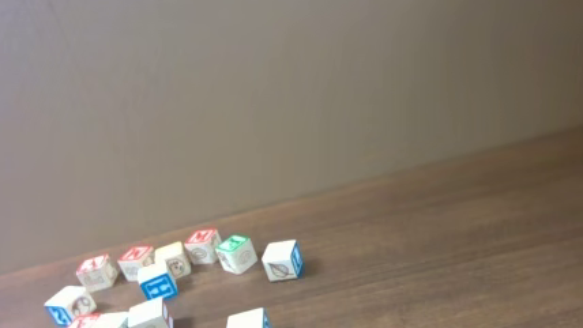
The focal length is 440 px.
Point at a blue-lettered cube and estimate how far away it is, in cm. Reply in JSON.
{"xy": [282, 257], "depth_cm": 44.3}
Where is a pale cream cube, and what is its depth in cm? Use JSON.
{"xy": [151, 325], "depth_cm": 39.7}
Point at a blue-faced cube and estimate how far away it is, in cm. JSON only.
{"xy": [70, 304], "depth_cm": 45.4}
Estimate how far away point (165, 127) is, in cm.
56.7
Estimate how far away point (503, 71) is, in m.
0.60
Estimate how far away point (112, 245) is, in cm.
62.5
